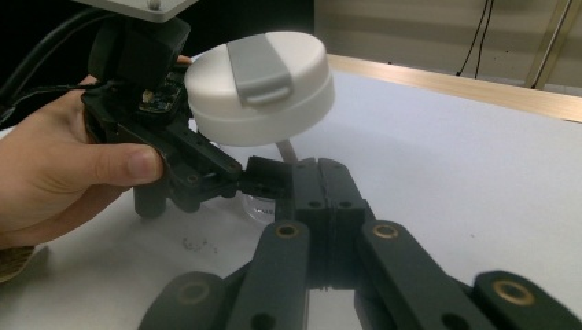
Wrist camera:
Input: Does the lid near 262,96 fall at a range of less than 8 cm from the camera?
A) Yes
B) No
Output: B
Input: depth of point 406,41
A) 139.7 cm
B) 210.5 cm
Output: A
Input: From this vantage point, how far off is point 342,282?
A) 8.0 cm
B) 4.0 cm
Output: A
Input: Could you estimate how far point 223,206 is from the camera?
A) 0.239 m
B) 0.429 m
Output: A
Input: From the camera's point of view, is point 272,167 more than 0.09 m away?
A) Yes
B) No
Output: A
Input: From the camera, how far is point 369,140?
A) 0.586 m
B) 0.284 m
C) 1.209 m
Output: B
